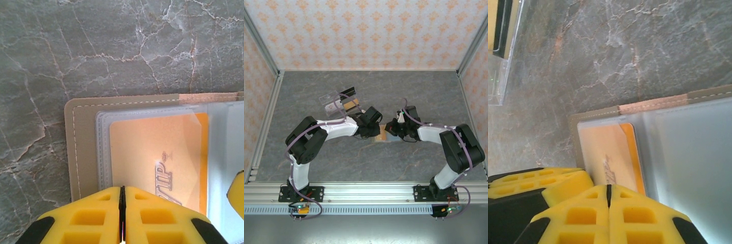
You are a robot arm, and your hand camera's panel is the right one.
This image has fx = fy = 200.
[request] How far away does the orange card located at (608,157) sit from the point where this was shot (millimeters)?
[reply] 128
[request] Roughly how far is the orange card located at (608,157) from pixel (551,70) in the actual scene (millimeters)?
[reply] 101
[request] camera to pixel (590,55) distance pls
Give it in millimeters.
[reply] 135
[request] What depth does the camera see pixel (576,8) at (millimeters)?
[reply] 137
